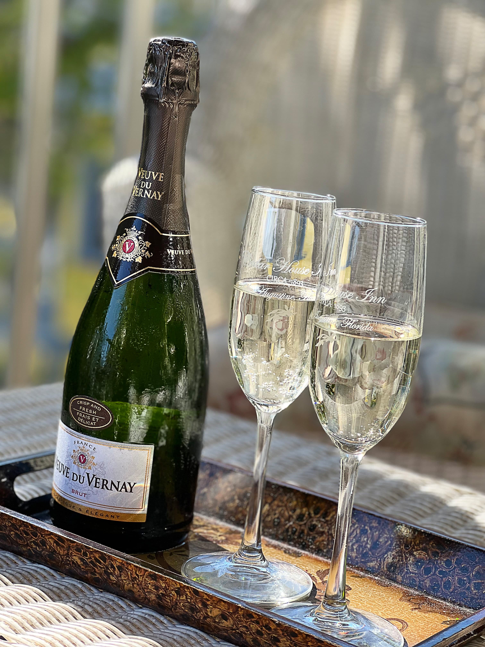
the champagne bottle seen at (x=139, y=345) tip-to-tip length: 0.305 meters
grip width for the bottle neck: 0.027 meters
the champagne bottle seen at (x=139, y=345) - width: 0.079 meters
the glass stem seen at (x=341, y=536) estimated length: 0.082 meters
the bottle neck longest dimension: 0.072 meters
